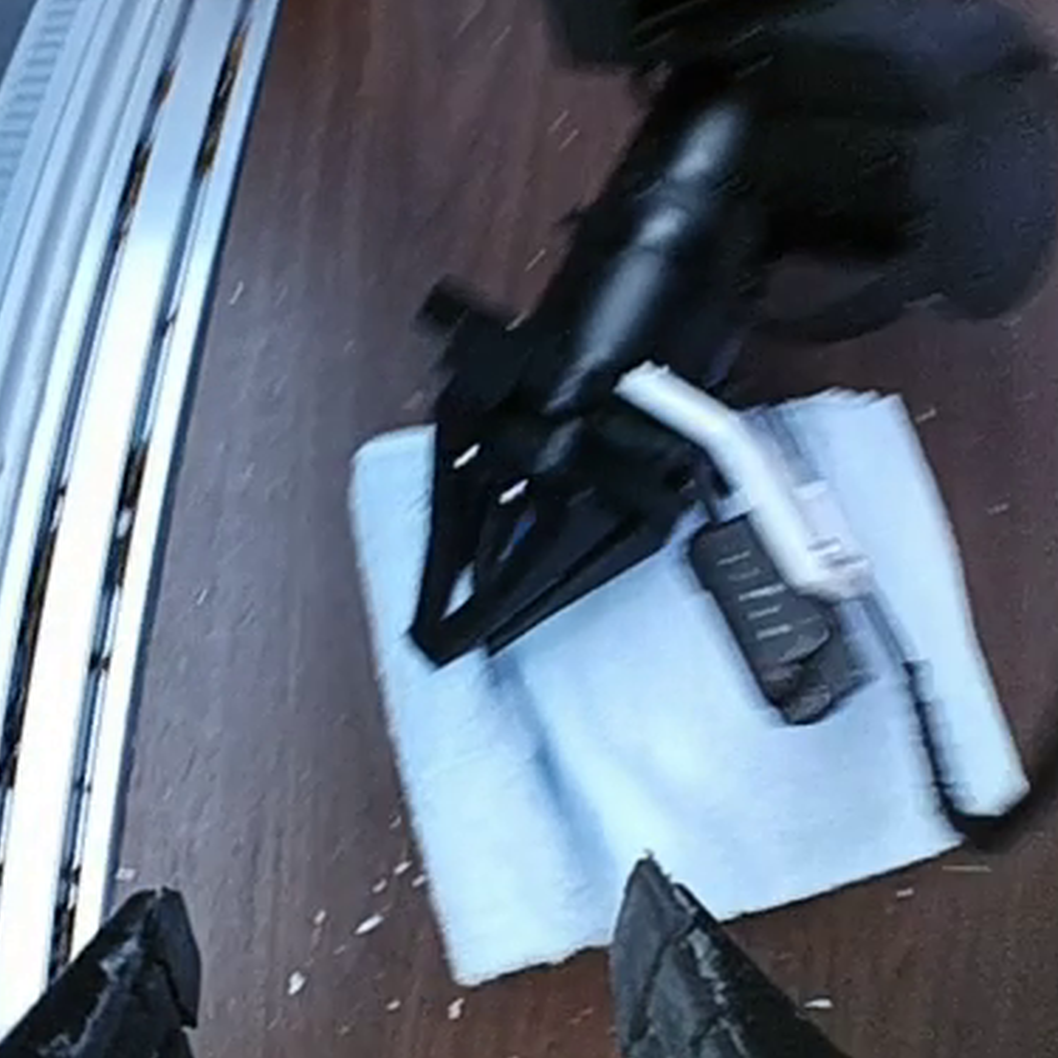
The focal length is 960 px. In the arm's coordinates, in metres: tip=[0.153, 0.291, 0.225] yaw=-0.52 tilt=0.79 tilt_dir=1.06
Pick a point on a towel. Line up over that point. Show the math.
Towel: pixel (613, 740)
Spot straight below the gripper: (418, 838)
Gap right in the picture ≈ 0.063 m
Gap up in the picture ≈ 0.029 m
Picture right, in the arm's axes = (cos(yaw), sin(yaw)) = (cos(-0.52), sin(-0.52)) = (0.868, -0.497)
Picture up, in the arm's axes = (-sin(yaw), cos(yaw)) = (0.497, 0.868)
Move = gap right * picture right + gap up * picture up = 0.063 * (0.868, -0.497) + 0.029 * (0.497, 0.868) = (0.069, -0.006) m
Target = tip + move = (0.153, 0.291) + (0.069, -0.006) = (0.222, 0.285) m
Distance to move = sqrt(0.069^2 + (-0.006)^2) = 0.069 m
Lined up before moving (within 0.02 m)? 0.069 >= 0.02, so no
